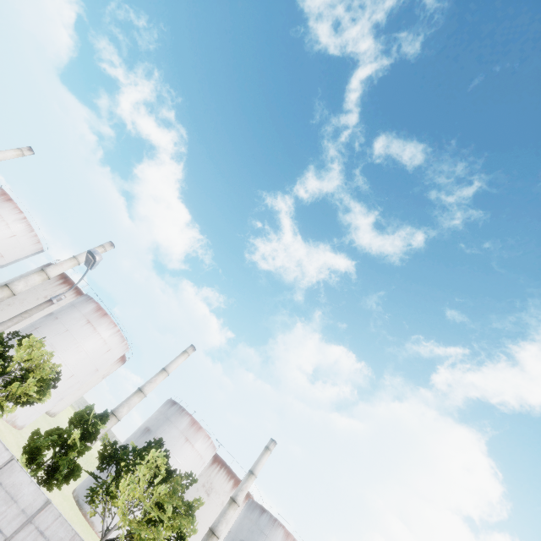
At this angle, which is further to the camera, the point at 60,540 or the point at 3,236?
the point at 3,236

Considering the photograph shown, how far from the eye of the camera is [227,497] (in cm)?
7481

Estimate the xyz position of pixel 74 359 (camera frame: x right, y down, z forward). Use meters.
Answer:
(-30.27, 13.80, 41.84)

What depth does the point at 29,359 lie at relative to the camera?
59.9 feet

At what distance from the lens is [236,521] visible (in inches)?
1964

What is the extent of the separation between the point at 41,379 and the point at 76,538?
10.3 meters

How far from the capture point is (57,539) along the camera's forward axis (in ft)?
46.5

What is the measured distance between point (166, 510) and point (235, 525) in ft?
139

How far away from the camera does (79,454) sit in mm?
19547

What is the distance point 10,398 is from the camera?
1705 centimetres

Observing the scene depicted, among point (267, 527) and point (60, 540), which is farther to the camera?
point (267, 527)

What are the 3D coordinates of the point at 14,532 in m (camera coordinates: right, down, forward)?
(-12.84, 13.18, 13.58)

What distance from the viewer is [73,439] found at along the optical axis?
19.5 m

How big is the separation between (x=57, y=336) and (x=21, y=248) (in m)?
18.9

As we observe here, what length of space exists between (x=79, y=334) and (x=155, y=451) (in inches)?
1236

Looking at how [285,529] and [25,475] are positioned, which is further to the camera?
[285,529]

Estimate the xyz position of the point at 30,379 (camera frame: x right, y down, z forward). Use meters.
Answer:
(-15.25, 6.91, 17.22)

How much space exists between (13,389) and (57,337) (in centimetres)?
2866

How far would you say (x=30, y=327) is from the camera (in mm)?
41750

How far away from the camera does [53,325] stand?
42.1 meters

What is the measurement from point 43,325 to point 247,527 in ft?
157

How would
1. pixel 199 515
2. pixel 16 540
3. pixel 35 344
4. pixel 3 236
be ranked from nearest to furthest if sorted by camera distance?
pixel 16 540
pixel 35 344
pixel 3 236
pixel 199 515

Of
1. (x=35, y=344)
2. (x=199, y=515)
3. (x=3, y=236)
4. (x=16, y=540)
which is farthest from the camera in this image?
(x=199, y=515)
